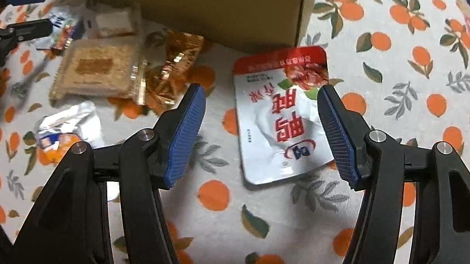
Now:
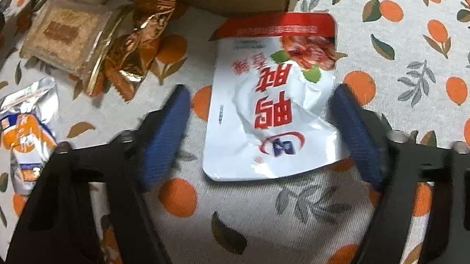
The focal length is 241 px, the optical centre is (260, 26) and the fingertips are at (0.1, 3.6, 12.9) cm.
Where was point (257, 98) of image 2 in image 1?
[275, 118]
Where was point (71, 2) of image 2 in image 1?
[97, 40]
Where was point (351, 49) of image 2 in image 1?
[347, 75]
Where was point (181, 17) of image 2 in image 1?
[207, 52]
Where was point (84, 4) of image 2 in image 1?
[111, 38]
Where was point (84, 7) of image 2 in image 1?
[111, 42]
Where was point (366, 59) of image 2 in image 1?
[358, 83]
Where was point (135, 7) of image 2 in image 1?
[167, 43]
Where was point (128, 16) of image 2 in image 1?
[159, 48]
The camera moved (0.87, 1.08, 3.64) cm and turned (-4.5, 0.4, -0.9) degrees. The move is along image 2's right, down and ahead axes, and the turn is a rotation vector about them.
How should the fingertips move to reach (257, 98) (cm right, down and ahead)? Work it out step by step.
In image 1: (275, 118)
Lens distortion: too large to triangulate
Estimated depth ≈ 11.2 cm
Right of the camera = (x − centre x) × depth / focal length = (257 − 260) × 11.2 / 241 = -0.1 cm
Down from the camera = (y − centre y) × depth / focal length = (98 − 26) × 11.2 / 241 = 3.3 cm
From the fingertips = (right, down, depth) − fingertips = (-0.1, 3.3, 11.2) − (0.1, 3.6, 12.9) = (-0.2, -0.3, -1.7) cm
Between the fingers? yes
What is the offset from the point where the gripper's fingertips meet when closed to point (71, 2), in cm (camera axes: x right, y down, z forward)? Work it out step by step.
In image 1: (97, 40)
Lens distortion: too large to triangulate
Estimated depth ≈ 14.3 cm
Right of the camera ≈ -14.6 cm
Down from the camera ≈ -1.8 cm
From the fingertips = (right, down, depth) − fingertips = (-14.6, -1.8, 14.3) − (0.1, 3.6, 12.9) = (-14.7, -5.4, 1.4) cm
Between the fingers? no
